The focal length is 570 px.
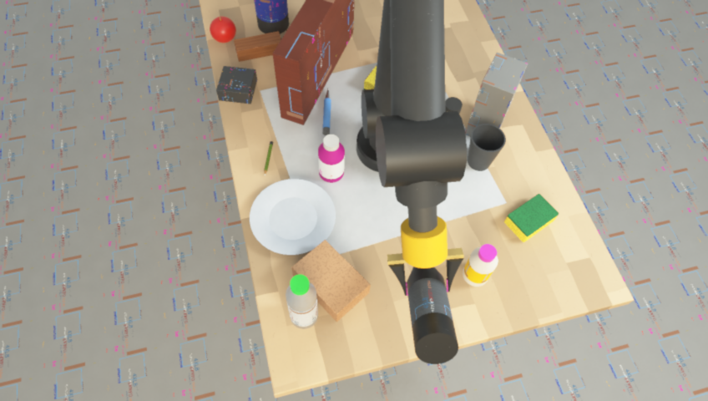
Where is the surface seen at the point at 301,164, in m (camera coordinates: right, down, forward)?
(-0.108, -0.074, 1.172)

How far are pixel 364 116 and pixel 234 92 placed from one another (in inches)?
12.57

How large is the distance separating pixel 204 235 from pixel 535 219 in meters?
1.080

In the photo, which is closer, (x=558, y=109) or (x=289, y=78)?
(x=289, y=78)

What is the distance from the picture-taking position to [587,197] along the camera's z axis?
1900mm

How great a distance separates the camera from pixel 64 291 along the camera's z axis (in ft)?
5.517

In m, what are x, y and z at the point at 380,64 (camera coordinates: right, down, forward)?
(0.044, -0.226, 0.943)

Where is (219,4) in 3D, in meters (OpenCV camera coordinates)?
(-0.332, -0.485, 1.401)

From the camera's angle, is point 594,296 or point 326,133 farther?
point 326,133

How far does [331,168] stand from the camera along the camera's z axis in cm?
110.6

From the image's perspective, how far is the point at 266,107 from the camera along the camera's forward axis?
1.244 metres

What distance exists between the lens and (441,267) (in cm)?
107.2

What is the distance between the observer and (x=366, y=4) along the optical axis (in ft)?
4.650

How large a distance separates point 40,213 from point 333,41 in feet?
3.886

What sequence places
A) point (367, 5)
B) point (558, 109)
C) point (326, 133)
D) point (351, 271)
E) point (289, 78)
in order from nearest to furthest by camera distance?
point (351, 271) < point (289, 78) < point (326, 133) < point (367, 5) < point (558, 109)

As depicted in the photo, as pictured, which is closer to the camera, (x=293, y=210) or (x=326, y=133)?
(x=293, y=210)

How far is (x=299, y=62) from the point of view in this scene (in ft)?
3.461

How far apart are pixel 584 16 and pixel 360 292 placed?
187.6 cm

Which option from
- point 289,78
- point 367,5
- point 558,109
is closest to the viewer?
point 289,78

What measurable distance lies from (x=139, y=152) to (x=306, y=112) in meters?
0.959

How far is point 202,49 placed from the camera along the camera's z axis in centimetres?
217.3

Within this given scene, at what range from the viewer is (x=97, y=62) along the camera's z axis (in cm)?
212.5

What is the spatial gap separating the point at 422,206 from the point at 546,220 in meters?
0.446
